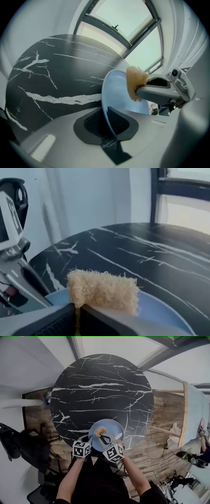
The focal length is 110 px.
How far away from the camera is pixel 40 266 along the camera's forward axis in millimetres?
271

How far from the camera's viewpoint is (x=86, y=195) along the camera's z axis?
69.9cm

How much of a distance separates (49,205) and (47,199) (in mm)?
55

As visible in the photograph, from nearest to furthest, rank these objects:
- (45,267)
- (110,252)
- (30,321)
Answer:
(30,321) → (45,267) → (110,252)

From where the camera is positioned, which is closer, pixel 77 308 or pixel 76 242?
pixel 77 308

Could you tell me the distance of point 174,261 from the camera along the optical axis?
0.269m

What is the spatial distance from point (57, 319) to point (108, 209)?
2.109 ft

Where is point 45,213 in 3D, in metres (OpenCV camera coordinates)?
(-0.504, -0.342, 0.797)

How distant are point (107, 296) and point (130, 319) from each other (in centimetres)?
3.6

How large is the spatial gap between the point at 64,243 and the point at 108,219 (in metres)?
0.369

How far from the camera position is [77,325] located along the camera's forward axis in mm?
97

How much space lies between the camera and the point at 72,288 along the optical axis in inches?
3.96

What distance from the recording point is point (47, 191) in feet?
2.304

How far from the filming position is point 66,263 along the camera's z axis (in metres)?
0.283

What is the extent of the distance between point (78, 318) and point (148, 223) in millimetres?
536

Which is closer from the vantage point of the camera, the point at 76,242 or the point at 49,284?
the point at 49,284

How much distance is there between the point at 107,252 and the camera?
31.9cm

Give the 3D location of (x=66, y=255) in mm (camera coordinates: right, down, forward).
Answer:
(-120, 13, 316)

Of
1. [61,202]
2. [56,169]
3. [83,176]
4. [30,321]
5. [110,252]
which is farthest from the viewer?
[61,202]

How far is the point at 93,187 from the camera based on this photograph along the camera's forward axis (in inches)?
24.42

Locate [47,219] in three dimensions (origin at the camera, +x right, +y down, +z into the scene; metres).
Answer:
(-0.507, -0.299, 0.830)

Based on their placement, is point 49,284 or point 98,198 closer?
point 49,284

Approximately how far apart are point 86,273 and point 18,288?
83 mm
